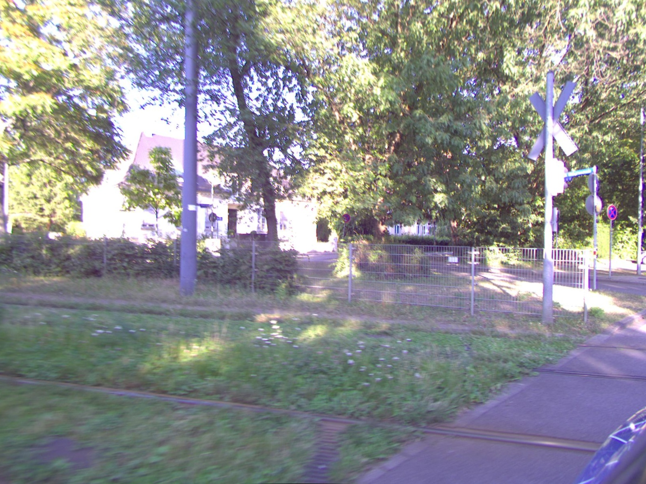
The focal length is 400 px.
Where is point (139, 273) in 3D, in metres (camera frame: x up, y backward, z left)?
(-0.90, -11.49, 5.41)

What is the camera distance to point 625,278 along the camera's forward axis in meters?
16.1

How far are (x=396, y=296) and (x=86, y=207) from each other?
39.6 meters

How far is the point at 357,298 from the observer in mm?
9425

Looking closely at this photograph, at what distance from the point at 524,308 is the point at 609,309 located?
5.23 feet

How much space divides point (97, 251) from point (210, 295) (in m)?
5.66

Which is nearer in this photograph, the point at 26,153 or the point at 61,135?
the point at 61,135

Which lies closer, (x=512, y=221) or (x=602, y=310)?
(x=602, y=310)

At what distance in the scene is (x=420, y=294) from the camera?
32.9 ft

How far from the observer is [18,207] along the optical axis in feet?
120

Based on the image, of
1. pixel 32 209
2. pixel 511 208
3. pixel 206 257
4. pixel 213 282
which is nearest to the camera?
pixel 213 282

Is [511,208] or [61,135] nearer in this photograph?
[61,135]

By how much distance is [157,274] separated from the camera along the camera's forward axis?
36.9 ft

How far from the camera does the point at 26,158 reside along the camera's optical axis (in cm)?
1749

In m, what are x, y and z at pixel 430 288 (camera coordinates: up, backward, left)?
(-1.20, -10.95, -2.87)

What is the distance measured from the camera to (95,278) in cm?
1168

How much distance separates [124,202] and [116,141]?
3879mm

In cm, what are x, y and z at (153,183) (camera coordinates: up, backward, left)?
(306, -2135, 927)

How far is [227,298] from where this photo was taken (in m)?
8.55

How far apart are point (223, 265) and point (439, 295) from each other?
556 cm

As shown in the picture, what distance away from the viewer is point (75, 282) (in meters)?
10.1

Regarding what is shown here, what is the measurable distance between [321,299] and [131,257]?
21.5ft

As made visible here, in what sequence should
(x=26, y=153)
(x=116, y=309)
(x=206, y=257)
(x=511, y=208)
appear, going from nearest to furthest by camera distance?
1. (x=116, y=309)
2. (x=206, y=257)
3. (x=26, y=153)
4. (x=511, y=208)
